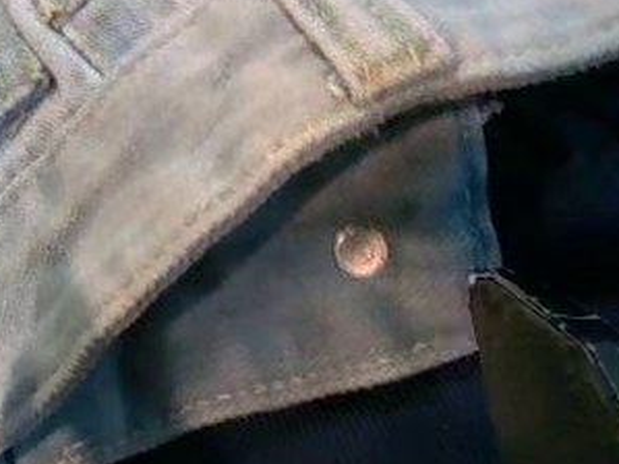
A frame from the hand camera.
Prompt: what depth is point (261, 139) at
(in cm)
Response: About 11.5 centimetres

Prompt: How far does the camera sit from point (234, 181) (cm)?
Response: About 11.4 centimetres

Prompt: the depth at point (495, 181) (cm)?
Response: About 14.0 centimetres

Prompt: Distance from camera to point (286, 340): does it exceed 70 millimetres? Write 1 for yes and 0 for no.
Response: 1

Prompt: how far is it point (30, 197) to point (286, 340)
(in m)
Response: About 0.050 metres

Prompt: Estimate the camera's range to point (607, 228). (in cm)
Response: About 12.8 centimetres

